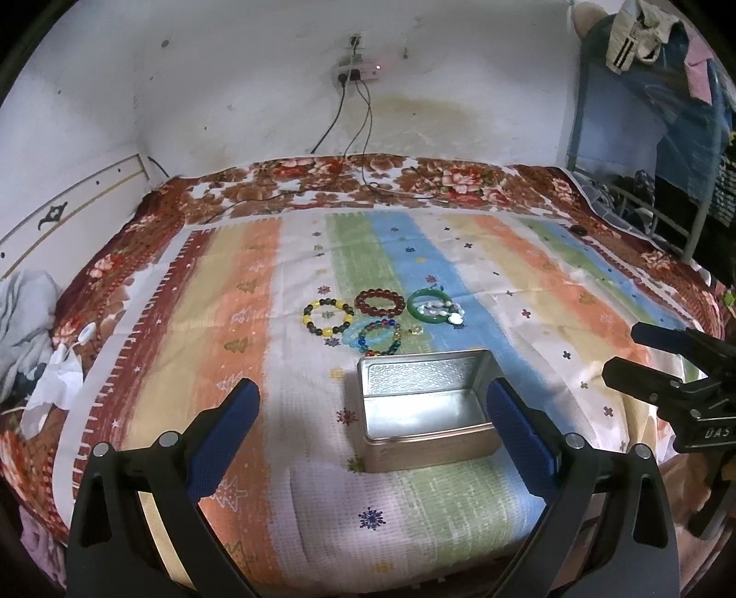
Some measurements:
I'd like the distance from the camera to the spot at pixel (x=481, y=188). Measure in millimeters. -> 998 mm.
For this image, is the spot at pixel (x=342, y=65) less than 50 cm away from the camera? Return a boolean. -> False
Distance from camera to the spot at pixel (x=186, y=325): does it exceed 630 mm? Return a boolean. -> False
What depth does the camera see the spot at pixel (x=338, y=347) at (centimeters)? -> 37.1 cm.
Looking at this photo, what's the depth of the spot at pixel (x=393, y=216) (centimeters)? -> 75.0 cm.
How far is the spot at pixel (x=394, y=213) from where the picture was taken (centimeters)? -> 76.4 cm.
